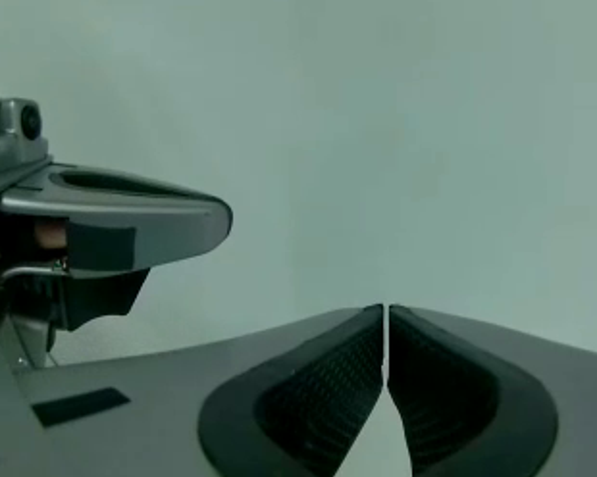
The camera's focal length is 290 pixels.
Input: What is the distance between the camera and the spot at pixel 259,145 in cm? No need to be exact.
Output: 71 centimetres
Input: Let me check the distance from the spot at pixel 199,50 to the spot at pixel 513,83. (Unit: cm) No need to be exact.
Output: 62 centimetres
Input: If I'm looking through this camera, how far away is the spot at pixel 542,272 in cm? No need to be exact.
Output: 41 centimetres
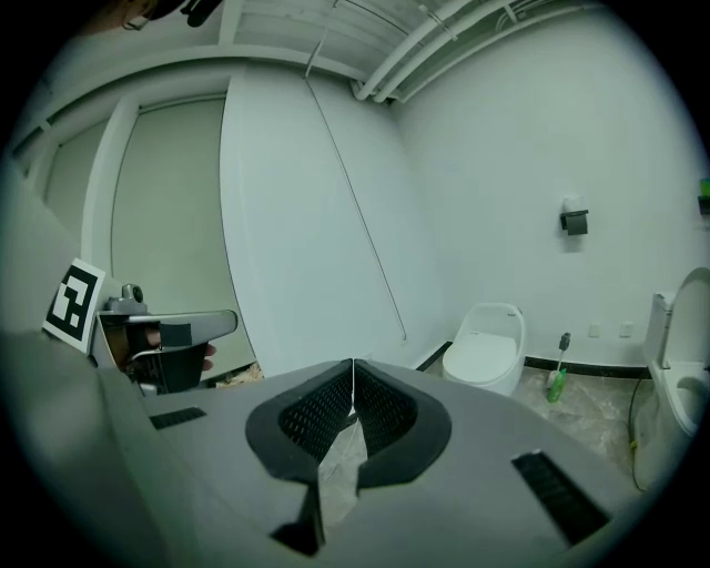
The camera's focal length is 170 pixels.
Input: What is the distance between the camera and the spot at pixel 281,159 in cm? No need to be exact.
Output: 75 centimetres
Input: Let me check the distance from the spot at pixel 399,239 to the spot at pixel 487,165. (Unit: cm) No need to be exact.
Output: 85 centimetres
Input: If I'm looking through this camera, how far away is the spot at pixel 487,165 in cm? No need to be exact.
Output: 86 centimetres
